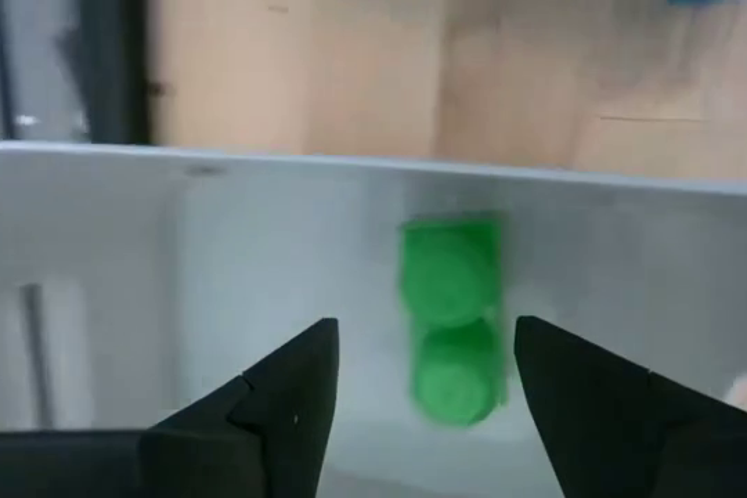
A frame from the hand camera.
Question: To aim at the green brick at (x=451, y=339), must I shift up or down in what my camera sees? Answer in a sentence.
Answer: Pointing the TCP at the green brick at (x=451, y=339) means moving it in the image down.

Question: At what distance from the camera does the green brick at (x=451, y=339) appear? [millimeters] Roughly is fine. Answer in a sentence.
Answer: Judging by eye, the green brick at (x=451, y=339) is 127 mm from the camera.

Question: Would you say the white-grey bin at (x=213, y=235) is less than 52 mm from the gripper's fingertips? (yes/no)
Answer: No

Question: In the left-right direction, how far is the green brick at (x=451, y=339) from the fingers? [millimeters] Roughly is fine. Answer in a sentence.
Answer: The left/right gap between the gripper fingers and the green brick at (x=451, y=339) measures 9 mm to the right.

